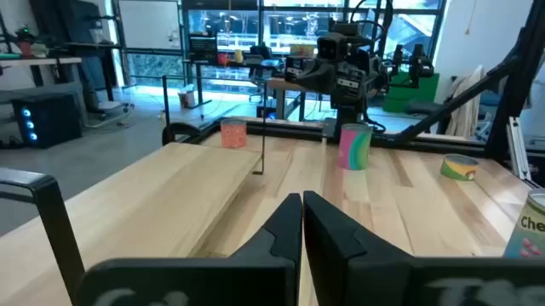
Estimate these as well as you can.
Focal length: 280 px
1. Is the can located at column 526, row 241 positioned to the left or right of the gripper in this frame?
Right, no doubt.
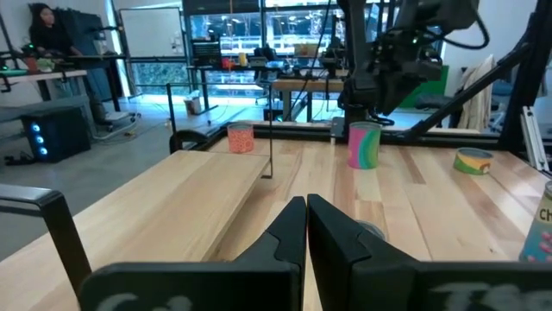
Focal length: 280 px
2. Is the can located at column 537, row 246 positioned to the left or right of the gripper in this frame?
Right, no doubt.
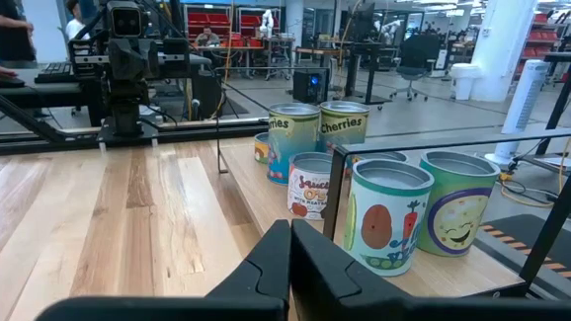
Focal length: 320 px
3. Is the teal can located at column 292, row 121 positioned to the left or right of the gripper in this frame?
Right, no doubt.
